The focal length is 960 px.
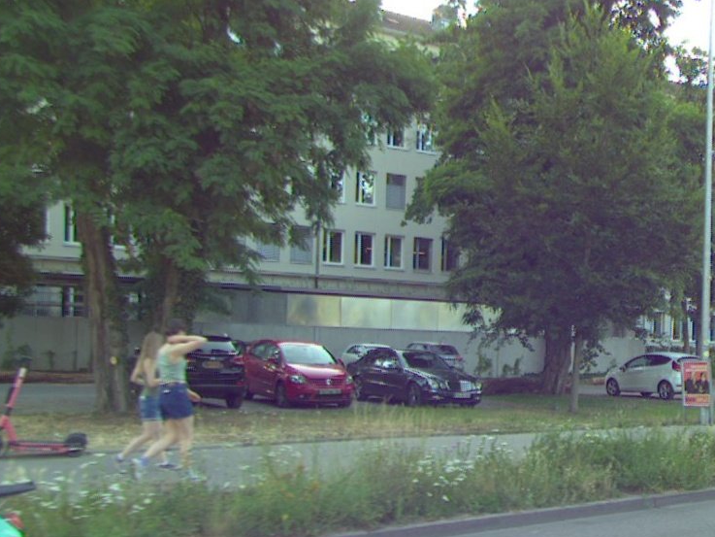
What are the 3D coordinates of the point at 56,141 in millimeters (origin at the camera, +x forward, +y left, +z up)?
(15758, 4484, 1802)

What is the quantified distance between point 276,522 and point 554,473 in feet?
11.1

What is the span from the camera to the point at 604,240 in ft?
69.3

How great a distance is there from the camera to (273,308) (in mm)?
40367

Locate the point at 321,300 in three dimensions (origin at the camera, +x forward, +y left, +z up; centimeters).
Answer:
(4127, 140, -133)

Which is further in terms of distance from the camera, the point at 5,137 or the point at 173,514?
the point at 5,137

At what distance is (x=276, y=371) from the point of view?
76.0ft

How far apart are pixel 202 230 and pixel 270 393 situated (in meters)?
6.35

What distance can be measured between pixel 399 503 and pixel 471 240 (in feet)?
58.9

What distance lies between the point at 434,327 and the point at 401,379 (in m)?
19.2

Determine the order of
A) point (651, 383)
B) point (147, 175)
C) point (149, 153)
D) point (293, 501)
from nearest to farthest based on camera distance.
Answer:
point (293, 501) → point (149, 153) → point (147, 175) → point (651, 383)

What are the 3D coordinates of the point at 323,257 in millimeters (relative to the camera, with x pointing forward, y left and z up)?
(51727, 1625, 463)

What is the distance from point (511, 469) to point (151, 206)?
8253mm

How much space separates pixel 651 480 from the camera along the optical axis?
411 inches

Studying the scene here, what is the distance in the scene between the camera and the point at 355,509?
8.43 meters

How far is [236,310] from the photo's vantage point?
39693 millimetres

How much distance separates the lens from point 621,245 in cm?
2106

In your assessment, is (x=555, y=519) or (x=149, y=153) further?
(x=149, y=153)

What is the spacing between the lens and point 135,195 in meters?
16.5

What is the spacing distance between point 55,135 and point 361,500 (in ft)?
31.5

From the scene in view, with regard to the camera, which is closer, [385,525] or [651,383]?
[385,525]

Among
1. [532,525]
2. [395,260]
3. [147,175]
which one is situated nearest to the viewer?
[532,525]

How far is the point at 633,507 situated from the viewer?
387 inches
